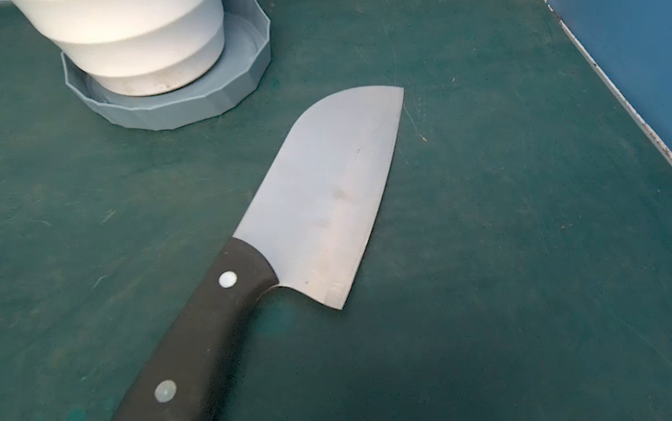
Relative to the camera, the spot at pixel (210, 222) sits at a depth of 0.222 m.
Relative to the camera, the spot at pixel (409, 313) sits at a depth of 0.184 m.
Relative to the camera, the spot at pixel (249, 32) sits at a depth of 0.309 m.
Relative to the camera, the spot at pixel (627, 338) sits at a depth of 0.170 m.
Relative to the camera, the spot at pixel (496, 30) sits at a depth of 0.331 m.
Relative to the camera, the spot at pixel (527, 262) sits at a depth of 0.197 m.
